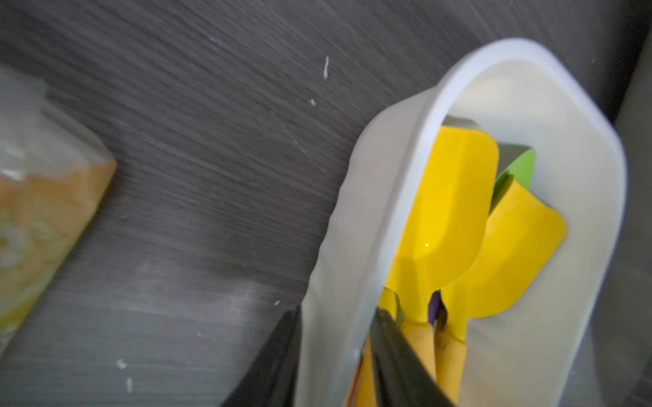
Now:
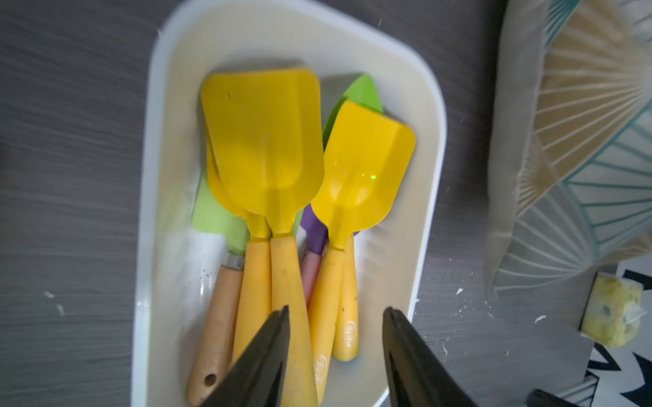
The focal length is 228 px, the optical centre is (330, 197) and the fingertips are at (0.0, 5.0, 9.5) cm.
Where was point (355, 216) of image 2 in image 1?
[470, 300]
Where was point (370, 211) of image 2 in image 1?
[491, 298]
